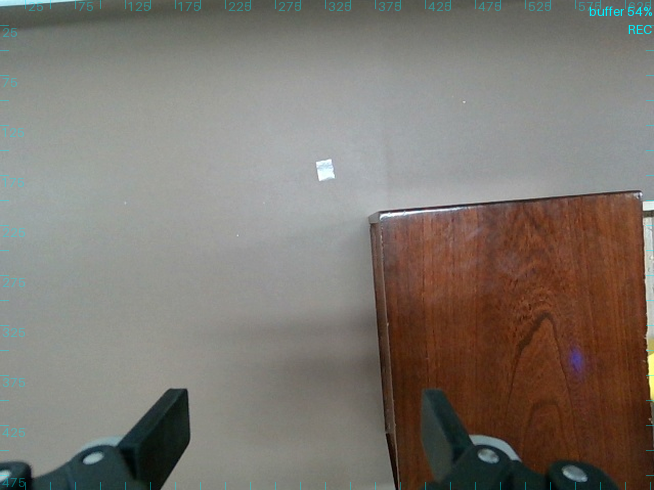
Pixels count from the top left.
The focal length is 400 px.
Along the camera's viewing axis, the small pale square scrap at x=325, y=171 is 59.9cm out.
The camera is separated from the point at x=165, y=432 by 12.9cm.
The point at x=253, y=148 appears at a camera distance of 60.2cm.
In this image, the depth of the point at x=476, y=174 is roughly 58.9cm.
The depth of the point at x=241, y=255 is 61.1cm.
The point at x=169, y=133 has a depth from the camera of 60.6cm.
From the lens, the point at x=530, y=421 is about 39.5cm away.
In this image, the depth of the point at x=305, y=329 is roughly 61.1cm.
